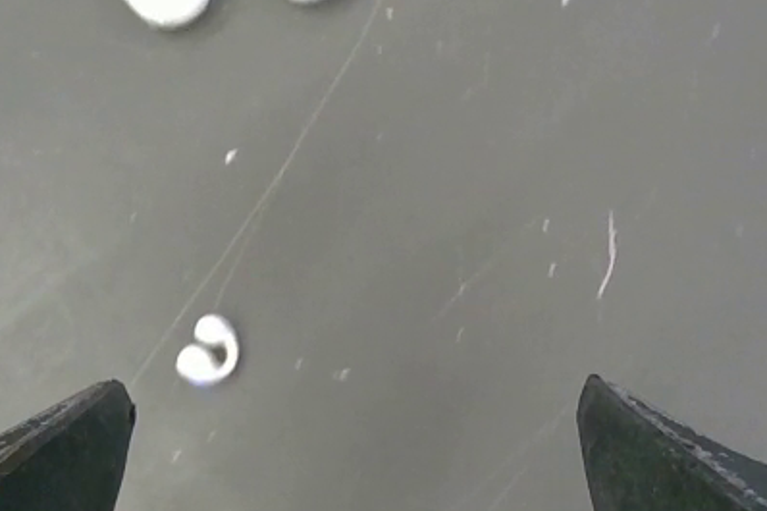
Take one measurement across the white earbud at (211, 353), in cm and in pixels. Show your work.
Real size ~ 3.0 cm
Edge pixels: (193, 384), (229, 323)
Size in the image = sqrt((229 - 193)**2 + (384 - 323)**2) = 71 px
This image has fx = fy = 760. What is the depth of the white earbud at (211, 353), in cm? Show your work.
Distance = focal length * real size / size in the image = 760 * 3.0 / 71 = 32.1 cm
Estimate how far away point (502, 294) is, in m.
0.339
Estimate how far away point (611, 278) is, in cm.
34.3
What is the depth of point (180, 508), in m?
0.311
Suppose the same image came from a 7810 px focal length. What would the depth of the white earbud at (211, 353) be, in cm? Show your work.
Distance = focal length * real size / size in the image = 7810 * 3.0 / 71 = 330.0 cm
